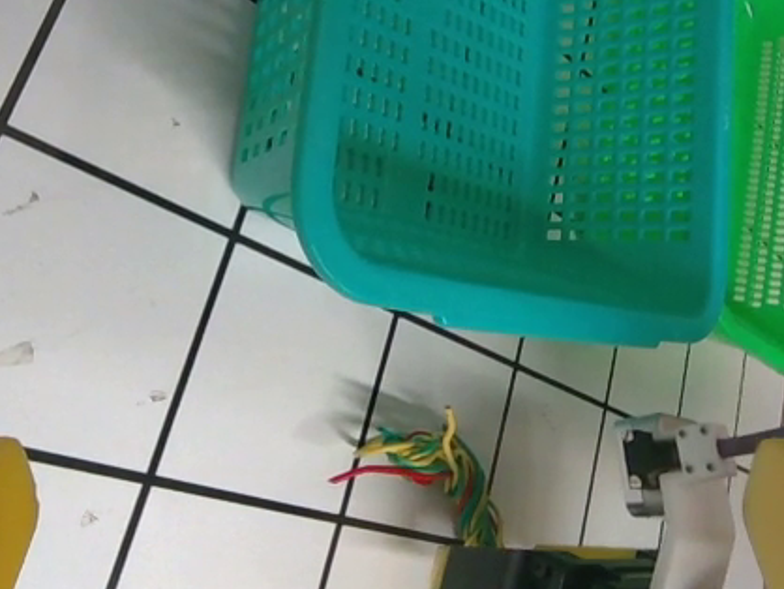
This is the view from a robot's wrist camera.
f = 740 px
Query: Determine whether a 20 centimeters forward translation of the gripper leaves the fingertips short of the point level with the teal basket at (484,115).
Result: Yes.
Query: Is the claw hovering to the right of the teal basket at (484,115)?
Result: No.
